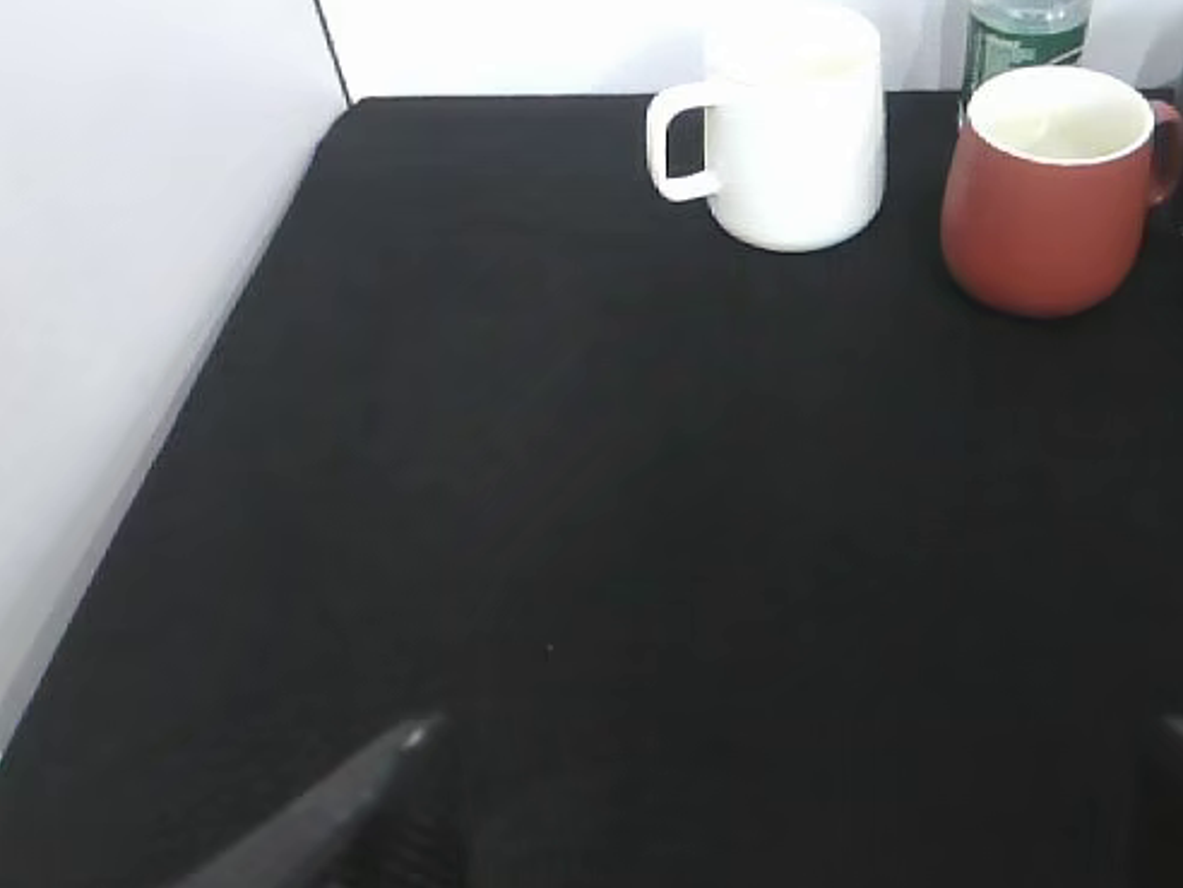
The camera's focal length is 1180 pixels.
<question>Set the gripper width for the white cup: how wide is it (centimetres)? Use a full sentence.</question>
<answer>To fit around the white cup, the fingers should spread 10.8 centimetres.</answer>
<question>Is the red-brown mug's width under 13 centimetres? True or false?</question>
<answer>true</answer>
<question>Depth of the red-brown mug from the viewer (centimetres)? Use a full sentence.</question>
<answer>Judging by eye, the red-brown mug is 47.7 centimetres from the camera.</answer>
